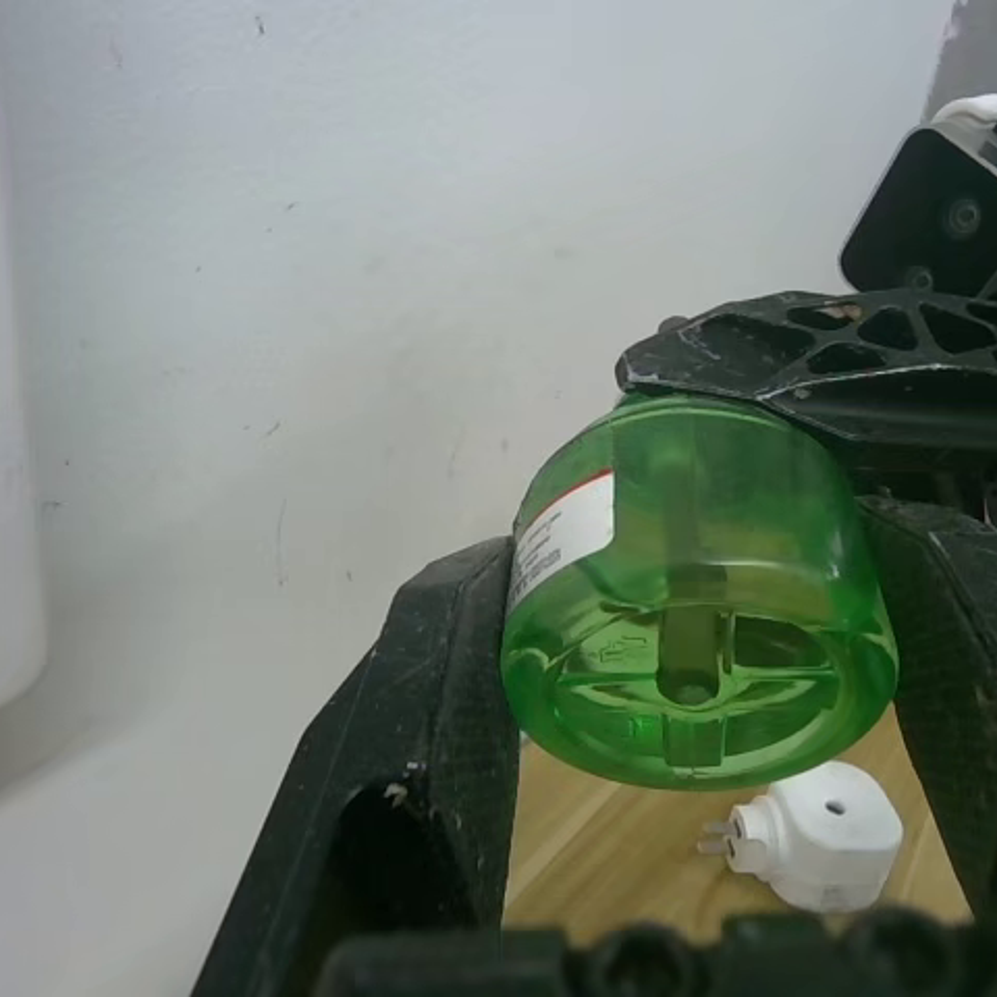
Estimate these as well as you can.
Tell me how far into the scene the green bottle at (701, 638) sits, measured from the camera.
About 3.2 in
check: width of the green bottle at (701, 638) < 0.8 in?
No
